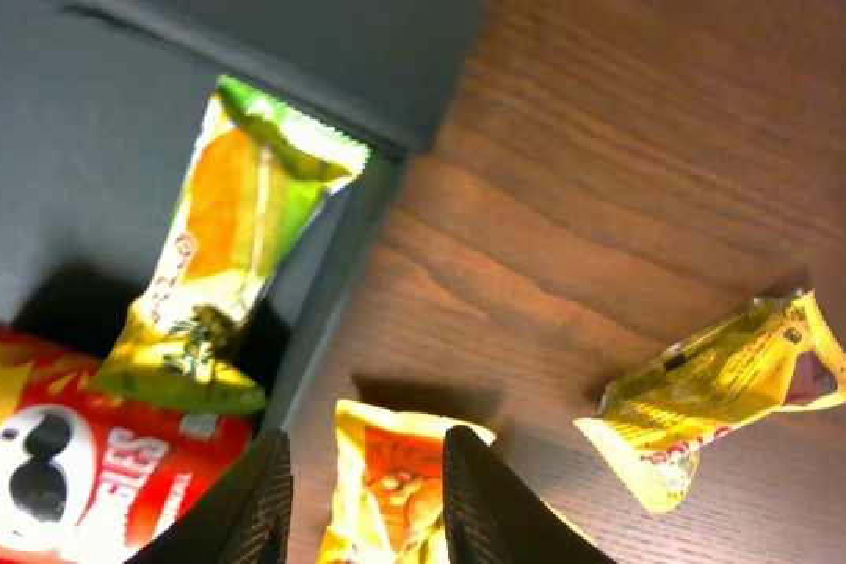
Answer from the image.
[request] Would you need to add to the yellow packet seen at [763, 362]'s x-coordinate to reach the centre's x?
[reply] no
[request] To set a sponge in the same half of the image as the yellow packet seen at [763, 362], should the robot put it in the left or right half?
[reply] right
